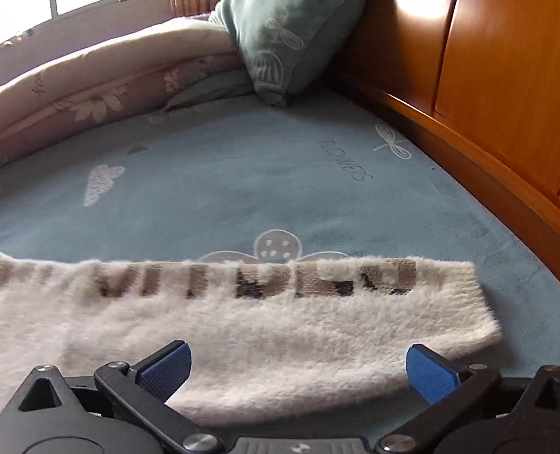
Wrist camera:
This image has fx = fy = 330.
From where this photo was taken, how far away is the sleeve seen at column 267, row 319?
269 mm.

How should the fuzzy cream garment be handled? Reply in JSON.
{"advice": "Pinch a fold of the soft fabric gently and lift slowly, so the knit isn't snagged or stretched."}

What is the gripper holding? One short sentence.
The gripper is open and isn't holding anything.

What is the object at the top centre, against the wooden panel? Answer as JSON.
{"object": "green pillow"}

